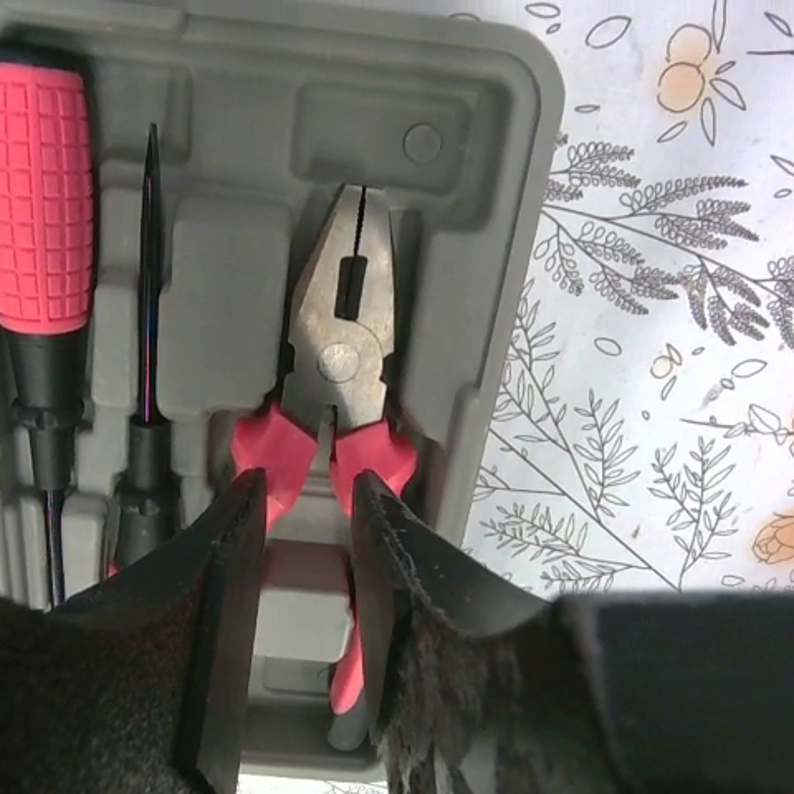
Would the centre of the photo get closer to the flower-printed table cover near (659, 454) if the flower-printed table cover near (659, 454) were nudged slightly leftward?
yes
If you ran np.fliplr on the photo, which side would the flower-printed table cover near (659, 454) appear on, left or right?
left
If the image were rotated 180 degrees in its own plane, which side of the pliers near (339, 334) would the thicker pink-red-handled screwdriver near (30, 103) be on, right or left?
right
Is it wrong to say the thicker pink-red-handled screwdriver near (30, 103) isn't to the right of the pliers near (339, 334)?
no
